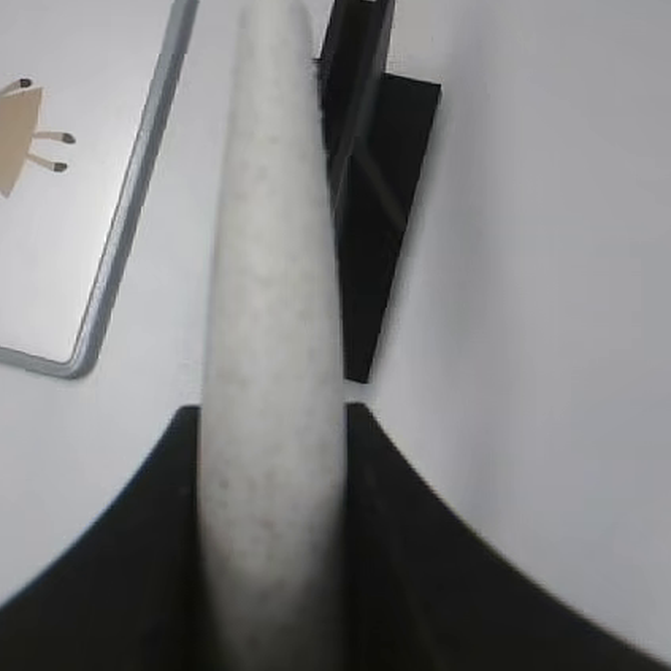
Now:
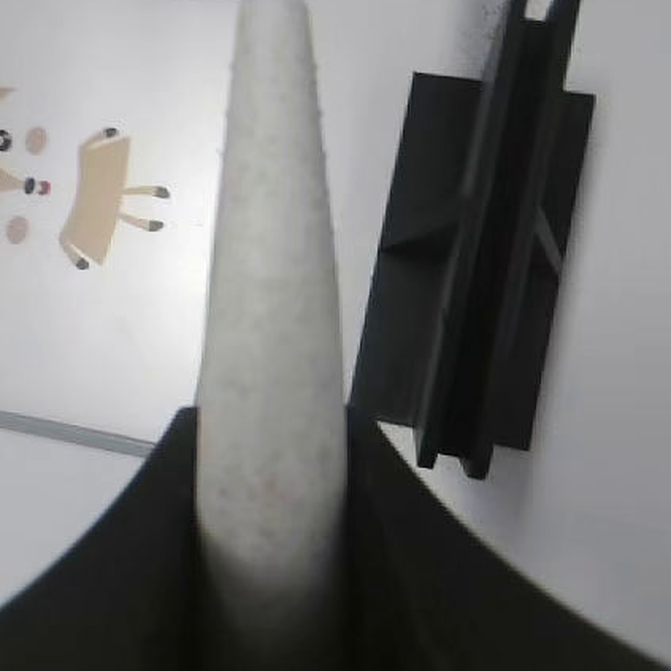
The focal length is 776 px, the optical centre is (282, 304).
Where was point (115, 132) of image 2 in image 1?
[29, 83]
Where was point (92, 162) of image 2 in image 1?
[7, 107]
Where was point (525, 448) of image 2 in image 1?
[366, 375]
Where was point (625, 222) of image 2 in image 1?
[458, 190]
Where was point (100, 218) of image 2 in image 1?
[10, 156]
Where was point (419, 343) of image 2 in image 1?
hidden
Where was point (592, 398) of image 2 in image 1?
[423, 335]
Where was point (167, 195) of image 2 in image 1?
[72, 141]
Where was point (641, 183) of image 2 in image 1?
[473, 158]
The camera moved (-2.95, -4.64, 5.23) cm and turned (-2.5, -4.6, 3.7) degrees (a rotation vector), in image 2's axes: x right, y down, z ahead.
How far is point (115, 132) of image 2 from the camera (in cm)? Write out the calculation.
Match in image 1: (29, 83)
Lens distortion: small
With the camera's turn undone = (29, 83) rotated by (2.5, 4.6, -3.7) degrees = (79, 66)
Shift in y = 66 - 132 = -66 px
Pixels from centre = 66 - 304 = -238 px
Depth = (focal length * move down - pixels from centre * move ahead) / shift = (776 * (-4.64) - (-238) * 5.23) / (-66) = (-3600.64 - (-1244.74)) / (-66) = -2355.9 / (-66) = 35.7 cm
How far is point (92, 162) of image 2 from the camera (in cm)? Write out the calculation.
Match in image 1: (7, 107)
Lens distortion: small
With the camera's turn undone = (7, 107) rotated by (2.5, 4.6, -3.7) degrees = (60, 92)
Shift in y = 92 - 162 = -70 px
Pixels from centre = 92 - 304 = -212 px
Depth = (focal length * move down - pixels from centre * move ahead) / shift = (776 * (-4.64) - (-212) * 5.23) / (-70) = (-3600.64 - (-1108.76)) / (-70) = -2491.88 / (-70) = 35.6 cm
